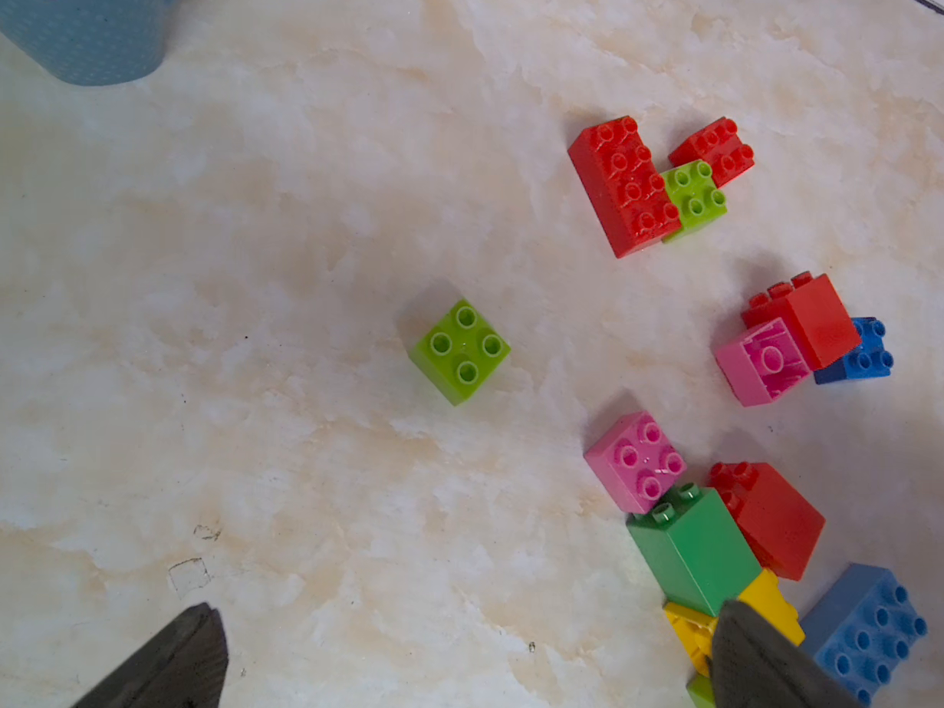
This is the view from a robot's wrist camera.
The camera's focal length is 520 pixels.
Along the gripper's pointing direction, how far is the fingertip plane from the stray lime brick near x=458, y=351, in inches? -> 5.3in.
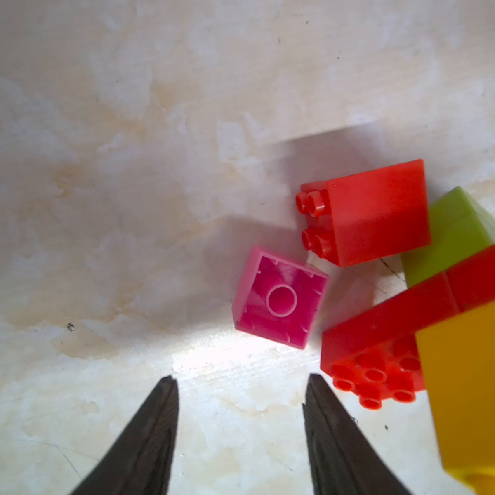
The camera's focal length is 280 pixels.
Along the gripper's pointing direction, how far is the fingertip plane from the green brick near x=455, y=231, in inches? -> 1.4in.
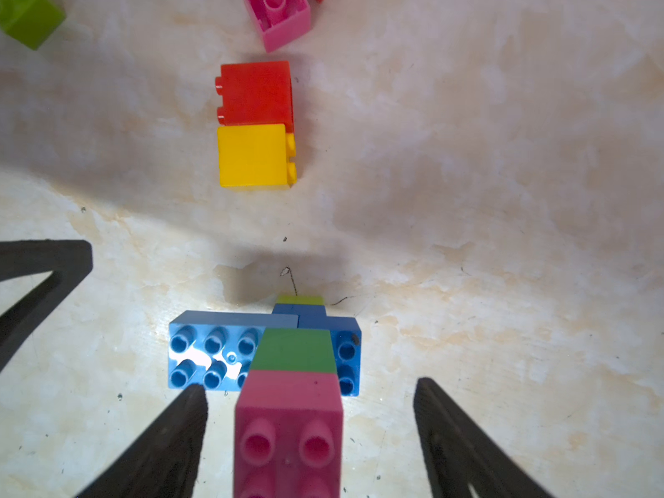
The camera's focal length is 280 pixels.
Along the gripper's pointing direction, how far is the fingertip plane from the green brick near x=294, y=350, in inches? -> 0.8in.
